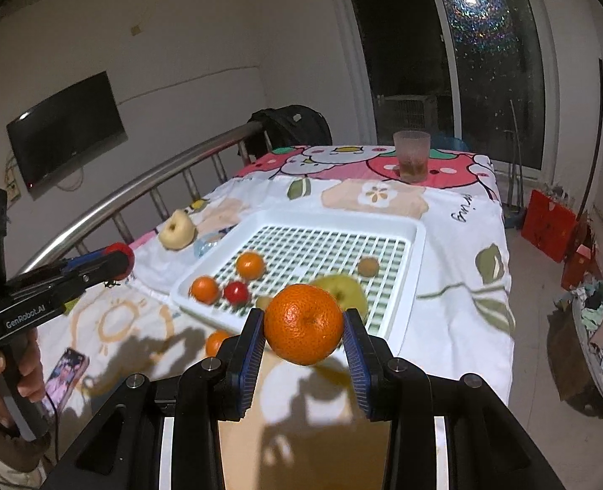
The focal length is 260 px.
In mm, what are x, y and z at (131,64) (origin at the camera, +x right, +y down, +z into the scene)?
(-1189, -1270, 1171)

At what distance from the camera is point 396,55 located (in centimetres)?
151.1

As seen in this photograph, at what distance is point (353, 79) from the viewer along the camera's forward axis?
1.739 m

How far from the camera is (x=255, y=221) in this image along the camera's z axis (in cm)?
48.8

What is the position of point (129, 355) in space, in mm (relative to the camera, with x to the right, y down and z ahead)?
(-252, 161, 290)

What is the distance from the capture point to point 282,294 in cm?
11.5

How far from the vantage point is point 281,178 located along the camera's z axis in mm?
662

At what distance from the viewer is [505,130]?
4.245 feet

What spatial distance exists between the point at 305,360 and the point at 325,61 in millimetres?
2265

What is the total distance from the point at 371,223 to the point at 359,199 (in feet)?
0.424

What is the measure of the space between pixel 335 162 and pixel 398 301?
57.3cm

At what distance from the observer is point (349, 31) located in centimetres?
150.5

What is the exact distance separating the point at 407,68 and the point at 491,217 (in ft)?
5.974

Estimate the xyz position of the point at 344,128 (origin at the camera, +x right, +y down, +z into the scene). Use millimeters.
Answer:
(367, -1003, 2036)

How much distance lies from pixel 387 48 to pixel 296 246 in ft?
6.630

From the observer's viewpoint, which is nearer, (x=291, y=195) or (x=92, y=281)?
(x=92, y=281)

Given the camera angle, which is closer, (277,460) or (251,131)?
(277,460)

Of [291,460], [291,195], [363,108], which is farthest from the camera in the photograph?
[363,108]

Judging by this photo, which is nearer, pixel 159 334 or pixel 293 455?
pixel 293 455

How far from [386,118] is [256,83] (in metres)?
1.268

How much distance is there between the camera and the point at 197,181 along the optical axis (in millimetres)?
1896

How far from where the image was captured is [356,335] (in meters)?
0.096

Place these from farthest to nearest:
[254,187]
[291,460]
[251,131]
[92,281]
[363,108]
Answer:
[363,108], [251,131], [254,187], [291,460], [92,281]
